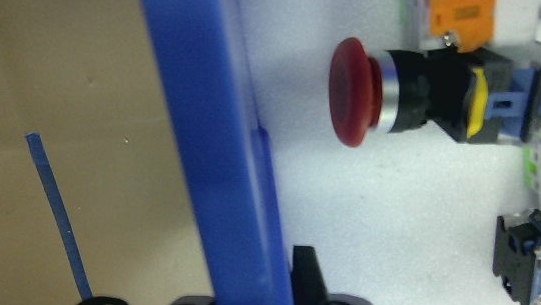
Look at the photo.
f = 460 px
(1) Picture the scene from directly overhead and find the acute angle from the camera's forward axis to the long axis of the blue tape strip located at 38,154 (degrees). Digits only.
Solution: 2
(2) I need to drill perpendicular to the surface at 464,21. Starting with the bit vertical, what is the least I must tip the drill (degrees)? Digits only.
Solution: 4
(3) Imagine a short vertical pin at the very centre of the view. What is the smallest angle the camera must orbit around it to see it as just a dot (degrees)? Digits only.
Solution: 27
